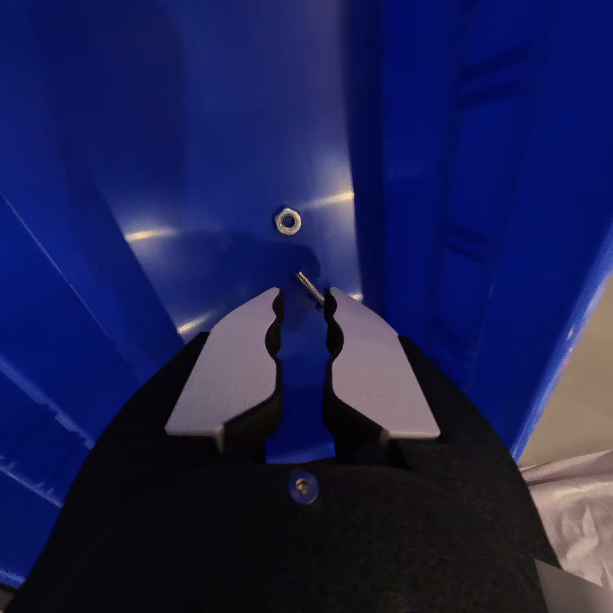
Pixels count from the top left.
1. Give the range difference of the thin silver bolt at (308, 286) relative to the spot at (261, 167). I need it in centimetres. Just the number.
2.7
2. Give the range difference of the blue bin at (99, 232) relative to the spot at (90, 77). I need it in centimetres. Just the number.
2.9
3. Compute the depth of the silver hex nut at (288, 222) in camera coordinates. I need it in centimetres. Just the number.
14.4
